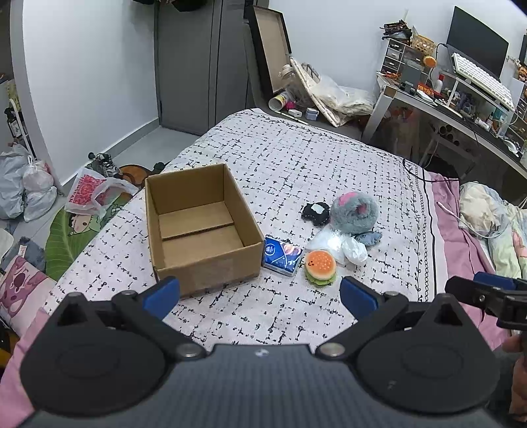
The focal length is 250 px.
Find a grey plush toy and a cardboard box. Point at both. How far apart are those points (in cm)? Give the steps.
Grey plush toy: pixel (354, 214), depth ≈ 43.2 cm
Cardboard box: pixel (206, 238), depth ≈ 43.7 cm
Difference across the image ≈ 27.5 cm
Depth difference = 43.7 - 43.2 = 0.5 cm
Straight-line distance = √(difference across the image² + depth difference²) = √(27.5² + 0.5²) = 27.5 cm
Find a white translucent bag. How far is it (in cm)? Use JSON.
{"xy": [94, 192], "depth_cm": 96.0}
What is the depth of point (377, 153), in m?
0.70
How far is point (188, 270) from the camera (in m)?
0.30
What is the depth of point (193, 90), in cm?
139.9
